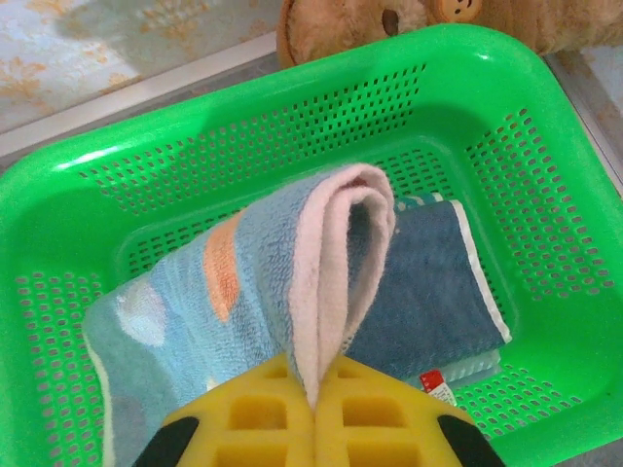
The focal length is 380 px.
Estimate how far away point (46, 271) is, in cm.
24.3
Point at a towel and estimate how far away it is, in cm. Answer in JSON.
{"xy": [433, 316], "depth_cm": 27.0}
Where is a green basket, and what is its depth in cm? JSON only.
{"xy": [453, 107], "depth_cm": 28.5}
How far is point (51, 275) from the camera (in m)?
0.247
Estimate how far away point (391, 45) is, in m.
0.240
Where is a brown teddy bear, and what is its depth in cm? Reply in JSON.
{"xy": [316, 28], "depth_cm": 26.0}
